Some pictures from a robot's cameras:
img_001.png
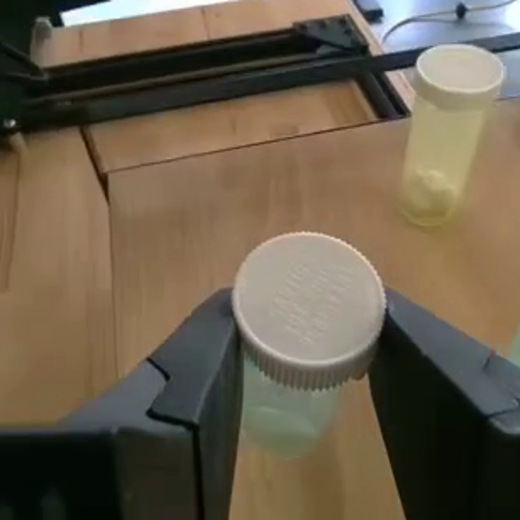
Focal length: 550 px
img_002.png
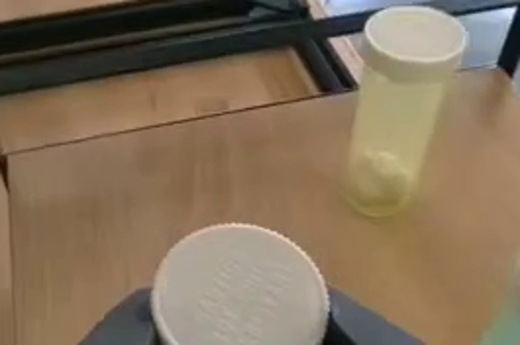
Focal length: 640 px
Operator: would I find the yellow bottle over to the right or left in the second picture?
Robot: right
